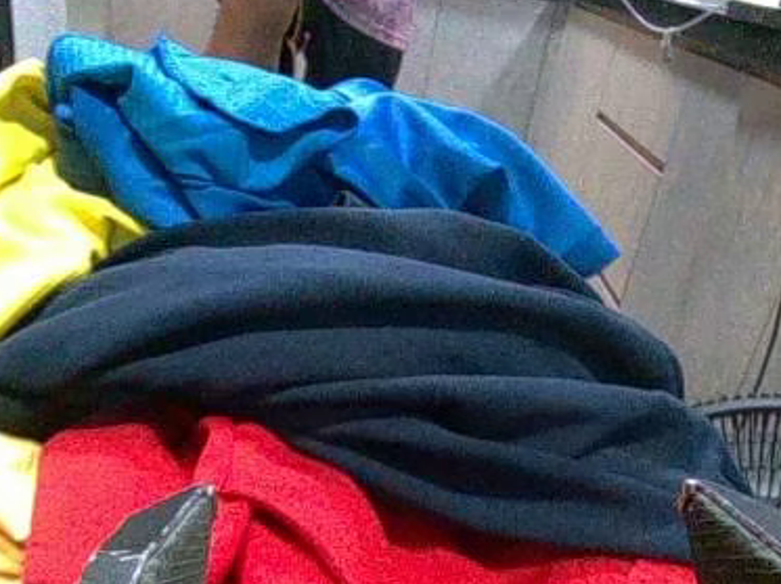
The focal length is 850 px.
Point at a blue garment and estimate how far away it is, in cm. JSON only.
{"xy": [191, 137], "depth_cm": 35.5}
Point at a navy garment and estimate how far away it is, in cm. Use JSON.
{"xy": [419, 346], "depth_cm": 31.4}
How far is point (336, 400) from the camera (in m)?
0.301
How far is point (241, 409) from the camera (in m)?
0.299
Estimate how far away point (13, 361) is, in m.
0.294
